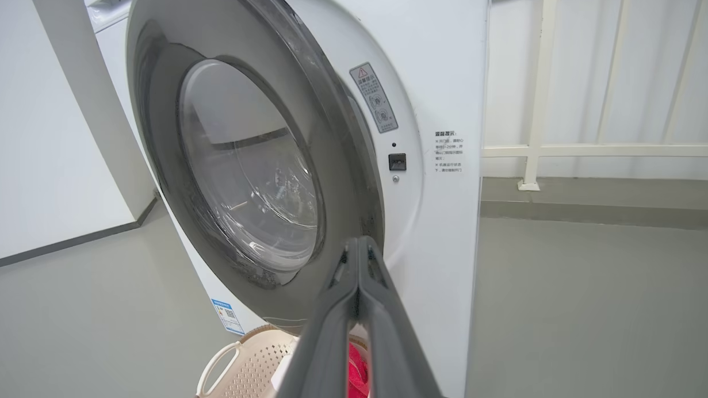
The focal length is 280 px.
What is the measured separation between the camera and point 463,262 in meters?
0.369

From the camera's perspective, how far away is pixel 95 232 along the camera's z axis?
1569mm

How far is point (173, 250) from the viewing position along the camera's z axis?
4.242ft

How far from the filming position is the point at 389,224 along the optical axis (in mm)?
407

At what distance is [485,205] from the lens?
1.141 metres

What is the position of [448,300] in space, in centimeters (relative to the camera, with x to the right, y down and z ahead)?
(13.8, 14.8, 40.2)

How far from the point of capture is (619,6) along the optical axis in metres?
0.907

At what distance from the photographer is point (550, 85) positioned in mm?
1075

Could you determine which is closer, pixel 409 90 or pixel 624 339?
pixel 409 90

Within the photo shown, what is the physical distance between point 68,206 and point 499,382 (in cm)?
213.6

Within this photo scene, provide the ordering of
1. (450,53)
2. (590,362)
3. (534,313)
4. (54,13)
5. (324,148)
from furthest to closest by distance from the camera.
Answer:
(54,13) > (534,313) > (590,362) > (450,53) > (324,148)

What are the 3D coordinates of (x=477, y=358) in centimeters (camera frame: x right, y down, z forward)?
(26.8, 34.5, 58.5)

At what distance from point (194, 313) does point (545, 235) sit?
1.207 m

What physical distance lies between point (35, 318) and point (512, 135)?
1964mm

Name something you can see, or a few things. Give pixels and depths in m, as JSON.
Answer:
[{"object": "white metal railing", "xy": [613, 149], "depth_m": 1.017}]

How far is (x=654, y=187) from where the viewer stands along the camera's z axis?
104.3 cm

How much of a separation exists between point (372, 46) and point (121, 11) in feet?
1.272

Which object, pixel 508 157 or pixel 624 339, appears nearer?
pixel 624 339
